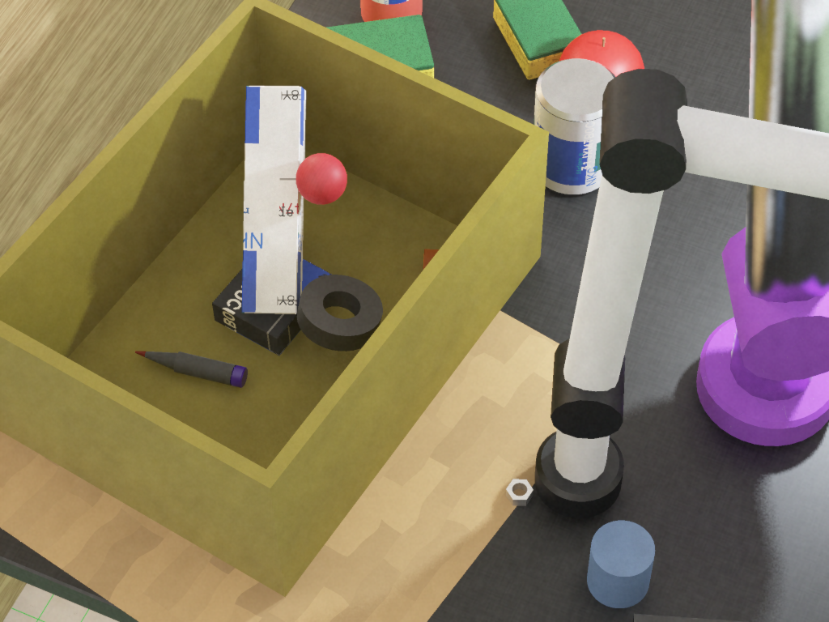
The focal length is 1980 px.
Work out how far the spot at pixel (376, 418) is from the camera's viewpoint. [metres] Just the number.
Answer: 1.58
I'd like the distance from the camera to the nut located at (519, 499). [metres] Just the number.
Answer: 1.61
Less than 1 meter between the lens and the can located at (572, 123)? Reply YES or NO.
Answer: NO
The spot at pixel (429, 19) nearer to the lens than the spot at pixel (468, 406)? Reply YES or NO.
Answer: NO
